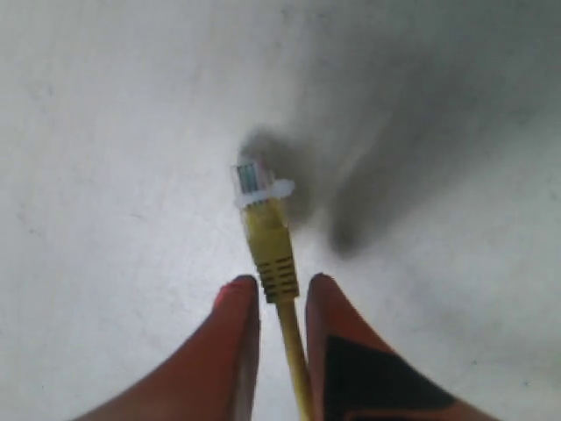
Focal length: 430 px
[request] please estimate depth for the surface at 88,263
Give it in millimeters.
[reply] 153mm
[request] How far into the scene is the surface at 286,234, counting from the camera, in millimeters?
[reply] 113mm
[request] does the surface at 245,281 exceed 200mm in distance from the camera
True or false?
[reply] false
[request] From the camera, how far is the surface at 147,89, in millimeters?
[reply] 120mm
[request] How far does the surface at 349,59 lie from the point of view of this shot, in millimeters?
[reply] 108mm
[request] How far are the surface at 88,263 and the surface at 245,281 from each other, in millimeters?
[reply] 73mm
